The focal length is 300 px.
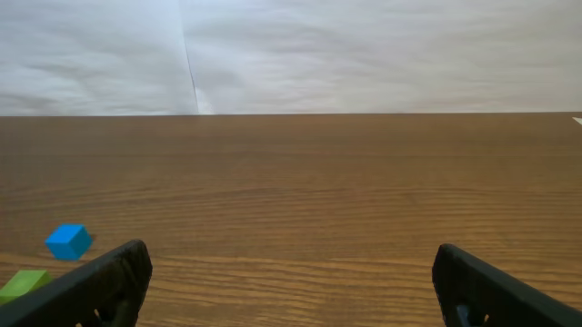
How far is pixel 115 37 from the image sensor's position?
571 millimetres

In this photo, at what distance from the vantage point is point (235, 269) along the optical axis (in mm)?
303

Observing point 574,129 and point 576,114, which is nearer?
point 574,129

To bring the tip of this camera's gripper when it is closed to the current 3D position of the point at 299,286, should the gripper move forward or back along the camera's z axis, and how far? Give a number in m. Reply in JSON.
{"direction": "forward", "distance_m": 0.185}

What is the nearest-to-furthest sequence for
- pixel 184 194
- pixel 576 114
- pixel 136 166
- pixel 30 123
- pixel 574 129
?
pixel 184 194, pixel 136 166, pixel 574 129, pixel 576 114, pixel 30 123

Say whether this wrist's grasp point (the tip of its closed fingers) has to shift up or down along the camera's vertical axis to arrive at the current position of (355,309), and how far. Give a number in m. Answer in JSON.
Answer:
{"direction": "down", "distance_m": 0.096}

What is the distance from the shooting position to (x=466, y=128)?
55.5cm

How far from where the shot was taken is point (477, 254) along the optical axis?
1.016 feet

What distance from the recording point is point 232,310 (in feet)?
0.868

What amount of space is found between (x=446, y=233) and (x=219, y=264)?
254 mm

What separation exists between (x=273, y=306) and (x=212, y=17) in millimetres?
501

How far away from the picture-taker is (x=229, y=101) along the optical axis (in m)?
0.630

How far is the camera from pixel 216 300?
274mm

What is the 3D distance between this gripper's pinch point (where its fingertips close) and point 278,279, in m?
0.209

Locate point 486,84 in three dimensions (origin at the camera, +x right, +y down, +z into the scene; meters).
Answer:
(0.386, -0.161, 0.581)

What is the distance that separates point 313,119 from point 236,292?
40.8 cm

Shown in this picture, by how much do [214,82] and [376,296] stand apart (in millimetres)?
505

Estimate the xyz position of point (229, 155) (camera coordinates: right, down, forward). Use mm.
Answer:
(-100, -18, 497)

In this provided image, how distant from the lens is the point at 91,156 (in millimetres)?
508

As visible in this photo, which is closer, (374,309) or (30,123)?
(374,309)

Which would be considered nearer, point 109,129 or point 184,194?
point 184,194

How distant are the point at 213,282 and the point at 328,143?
1.033ft

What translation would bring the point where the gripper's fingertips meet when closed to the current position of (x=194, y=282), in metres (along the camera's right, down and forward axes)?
(-0.093, 0.083, 0.190)

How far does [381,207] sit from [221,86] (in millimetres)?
411

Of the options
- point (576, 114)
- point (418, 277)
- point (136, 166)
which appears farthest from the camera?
point (576, 114)

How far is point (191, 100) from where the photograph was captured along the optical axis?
634 millimetres

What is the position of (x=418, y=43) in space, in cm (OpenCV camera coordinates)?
(23.8, -22.8, 54.6)
